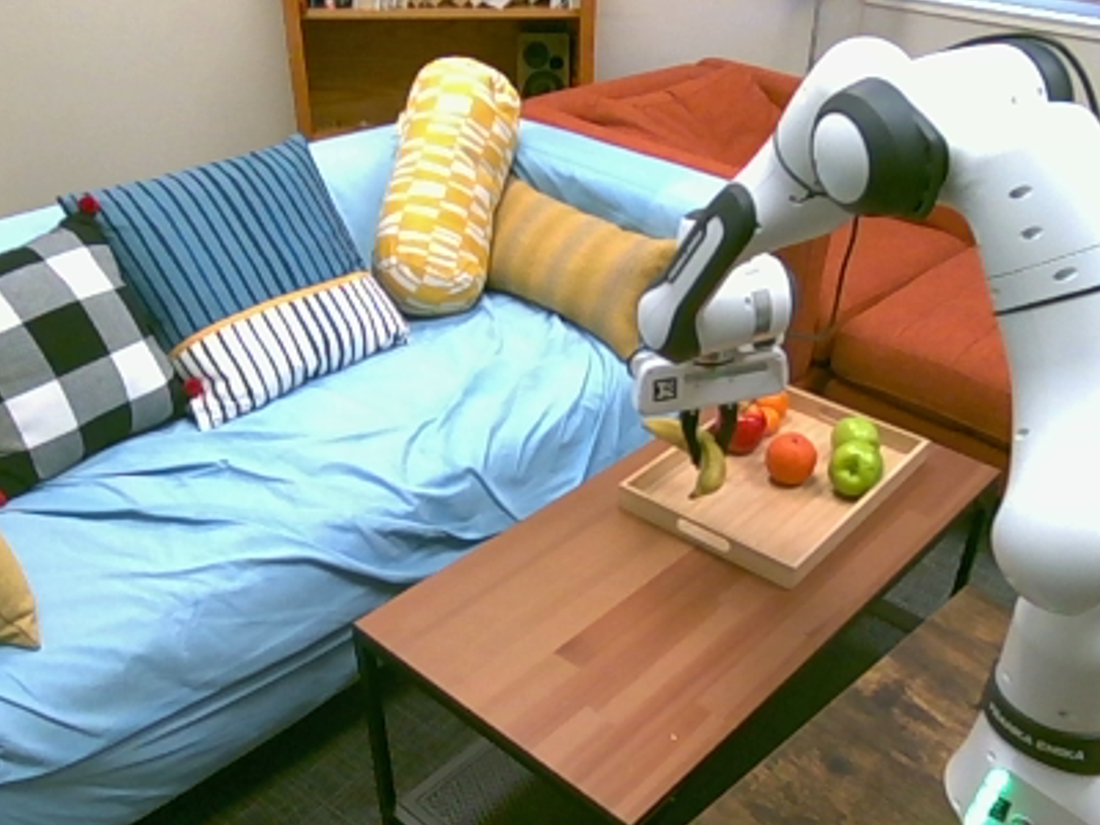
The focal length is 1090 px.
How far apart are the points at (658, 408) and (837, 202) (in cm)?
43.1
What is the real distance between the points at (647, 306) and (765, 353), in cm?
22.5
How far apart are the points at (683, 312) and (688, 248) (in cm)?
6.8
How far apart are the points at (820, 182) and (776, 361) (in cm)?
40.7
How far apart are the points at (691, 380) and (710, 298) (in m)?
0.254
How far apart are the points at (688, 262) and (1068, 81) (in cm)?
38.8
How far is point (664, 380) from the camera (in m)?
1.357
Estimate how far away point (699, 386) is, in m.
1.369
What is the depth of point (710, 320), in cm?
116.6
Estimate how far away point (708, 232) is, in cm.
107.7
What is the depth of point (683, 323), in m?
1.154
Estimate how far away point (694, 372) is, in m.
1.359
